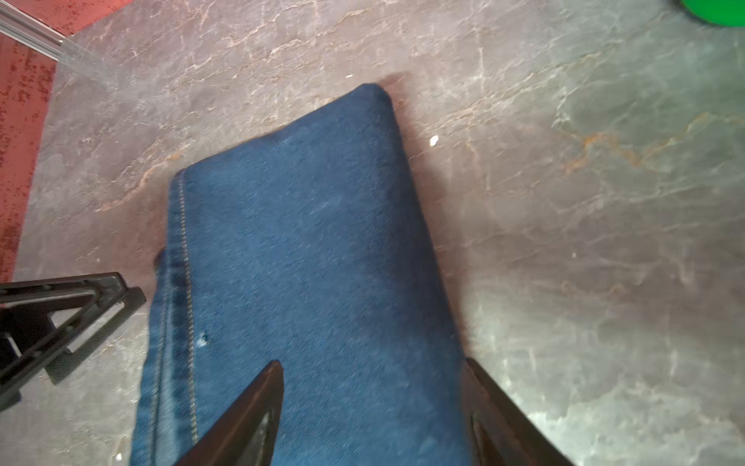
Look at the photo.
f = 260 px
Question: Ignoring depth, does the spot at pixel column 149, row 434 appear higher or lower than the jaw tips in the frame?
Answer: lower

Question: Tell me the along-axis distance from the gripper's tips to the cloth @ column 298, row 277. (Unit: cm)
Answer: 8.6 centimeters

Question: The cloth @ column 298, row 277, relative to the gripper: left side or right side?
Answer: left

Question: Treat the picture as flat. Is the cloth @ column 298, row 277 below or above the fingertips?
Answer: above

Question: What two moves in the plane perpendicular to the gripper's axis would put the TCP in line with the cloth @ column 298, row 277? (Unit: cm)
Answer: 4.5 centimeters left, then 2.3 centimeters down

